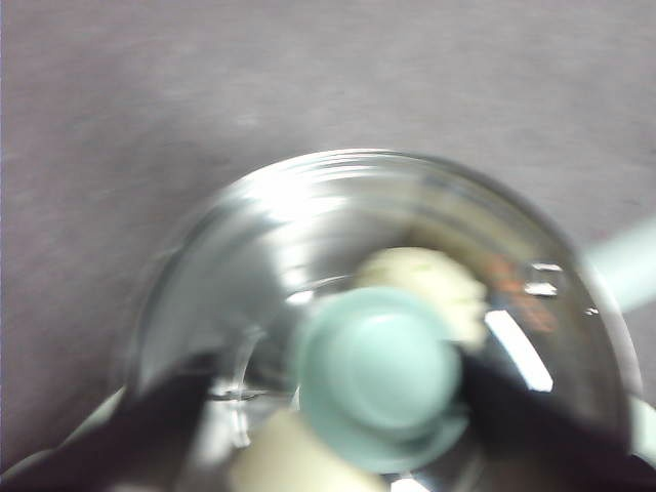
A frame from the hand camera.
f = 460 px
### Quick one: depth of the spot at 422,98? Reply in plain English.
That's 35.6 cm.

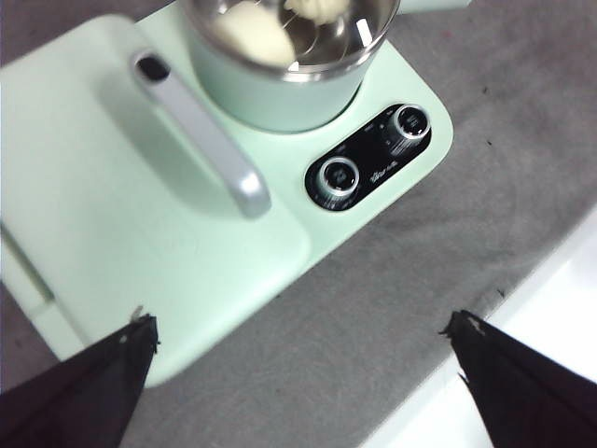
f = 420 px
### Quick one: depth of the spot at 118,121? Reply in plain English.
That's 31.3 cm.

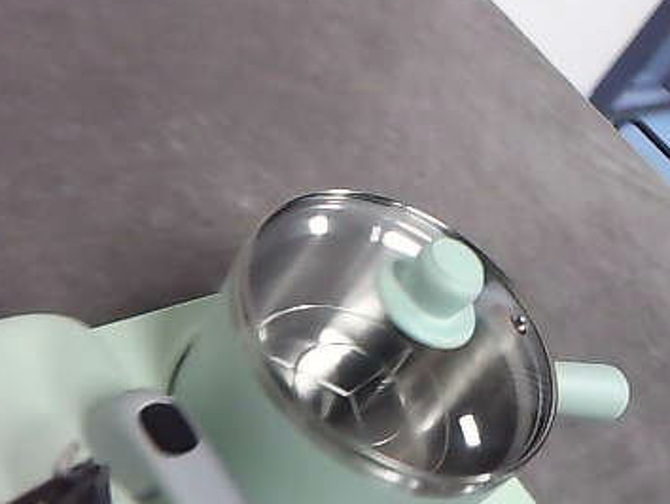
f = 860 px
### Quick one: depth of the spot at 235,118? Reply in plain English.
That's 67.1 cm.

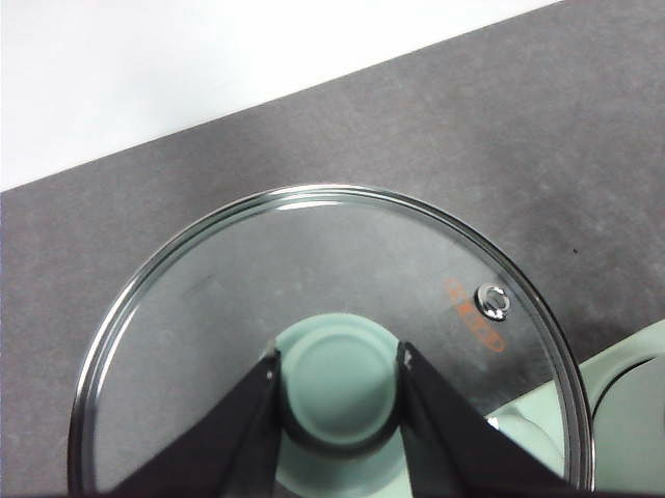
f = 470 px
### Quick one: depth of the spot at 433,399? Reply in plain English.
That's 9.1 cm.

